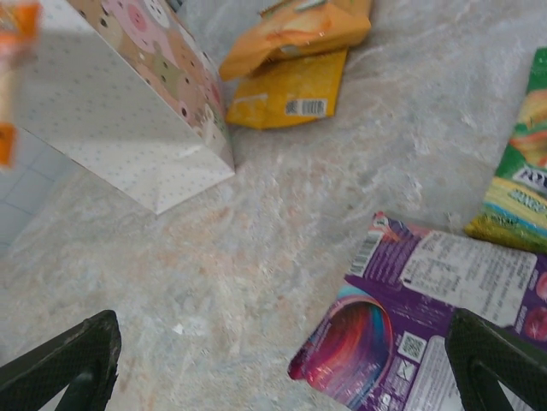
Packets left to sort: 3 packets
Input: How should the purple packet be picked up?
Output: Gently, by pinching an edge.
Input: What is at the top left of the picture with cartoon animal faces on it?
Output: It is a white bag or box with a dotted side and a cartoon animal print.
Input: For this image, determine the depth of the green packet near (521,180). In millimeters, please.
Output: 202 mm
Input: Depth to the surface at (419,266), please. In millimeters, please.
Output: 200 mm
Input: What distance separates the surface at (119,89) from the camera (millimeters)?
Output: 259 mm
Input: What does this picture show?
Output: Several colourful packets and a patterned paper bag or box lie on a marbled surface, with two dark gripper fingers at the bottom edges.
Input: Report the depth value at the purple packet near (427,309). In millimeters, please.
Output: 184 mm
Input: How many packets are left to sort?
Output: There are 3 packets left to sort.
